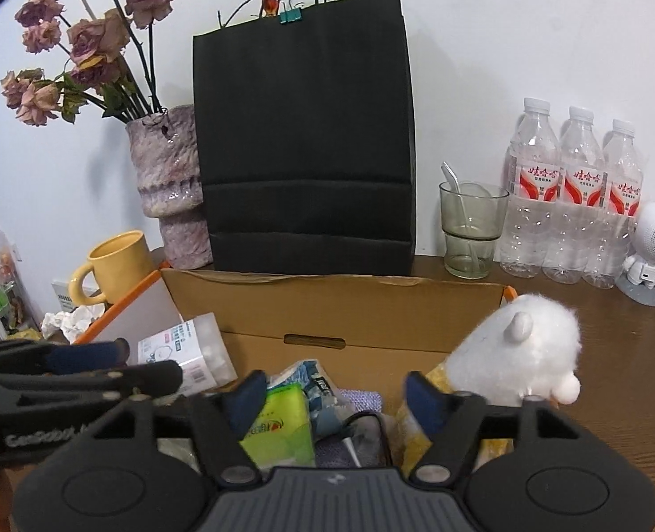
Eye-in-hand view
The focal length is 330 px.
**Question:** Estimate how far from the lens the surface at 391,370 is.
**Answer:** Close to 26.3 centimetres.

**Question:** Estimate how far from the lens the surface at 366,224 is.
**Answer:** Close to 35.0 centimetres.

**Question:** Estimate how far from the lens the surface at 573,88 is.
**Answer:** Close to 28.9 centimetres.

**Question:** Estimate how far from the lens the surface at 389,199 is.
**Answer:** Close to 32.8 centimetres.

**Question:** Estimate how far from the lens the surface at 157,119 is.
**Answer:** Close to 36.5 centimetres.

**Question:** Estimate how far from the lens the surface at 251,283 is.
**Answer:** Close to 29.3 centimetres.

